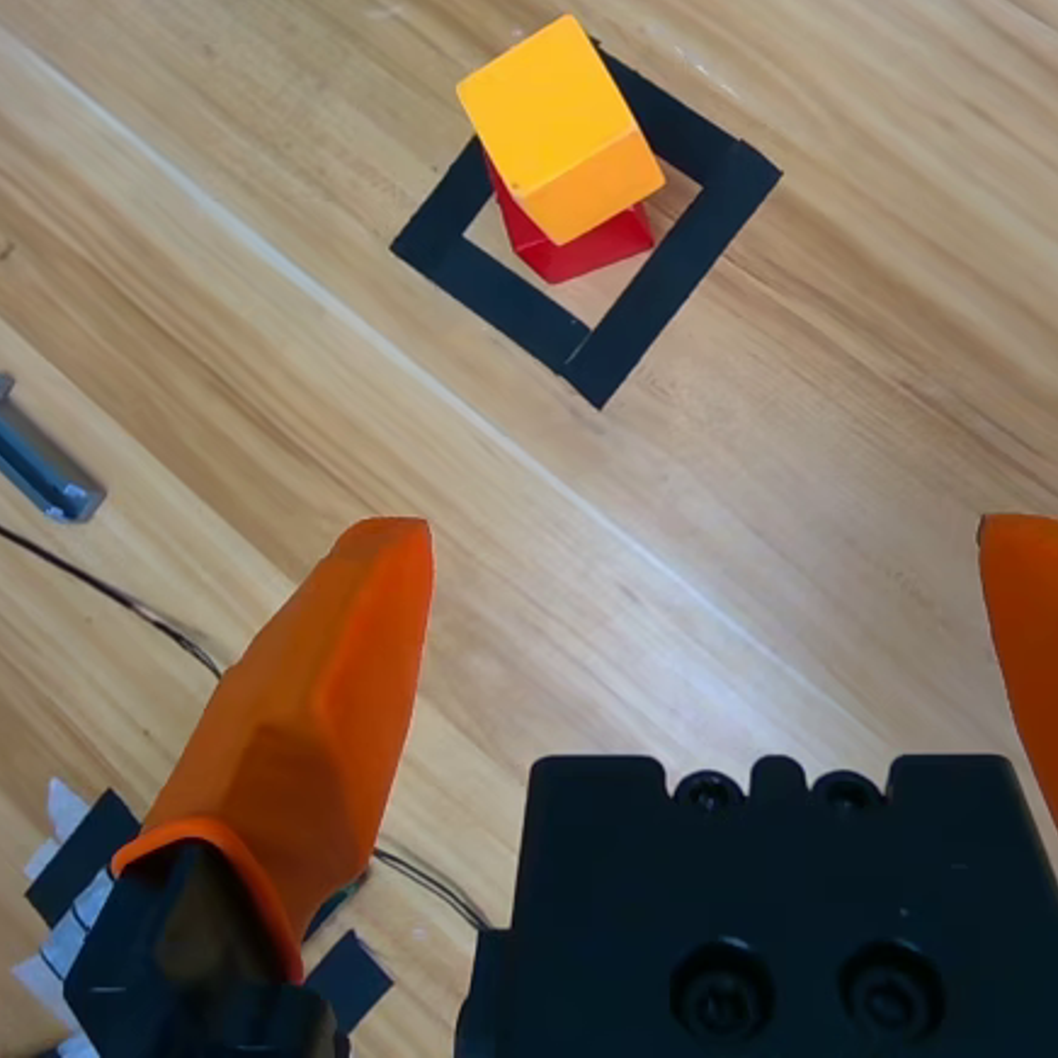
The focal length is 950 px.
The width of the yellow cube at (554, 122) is 3.7 cm.
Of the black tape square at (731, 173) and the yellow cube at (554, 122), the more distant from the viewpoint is the black tape square.
